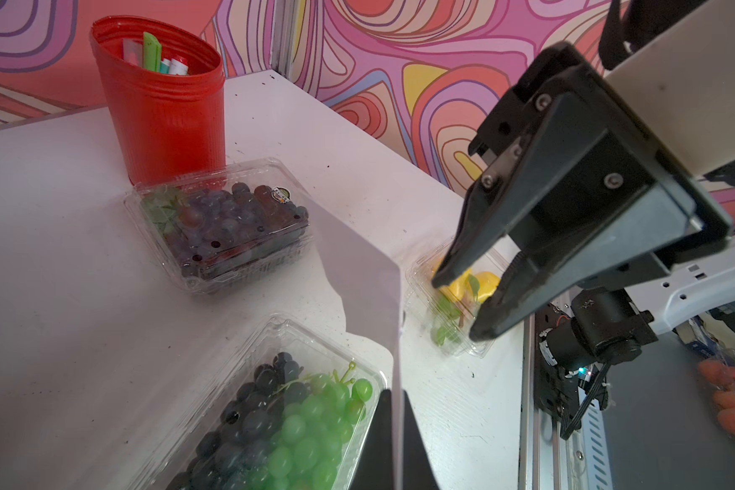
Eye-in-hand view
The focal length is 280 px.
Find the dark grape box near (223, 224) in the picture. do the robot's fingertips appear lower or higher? Lower
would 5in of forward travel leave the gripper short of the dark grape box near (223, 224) Yes
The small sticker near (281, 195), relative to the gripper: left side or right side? Left
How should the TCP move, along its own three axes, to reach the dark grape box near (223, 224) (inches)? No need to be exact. 7in to the left, then 1in down, then 8in forward
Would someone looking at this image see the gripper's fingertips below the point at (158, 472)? No
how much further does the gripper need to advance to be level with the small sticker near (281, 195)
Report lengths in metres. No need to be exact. 0.27m
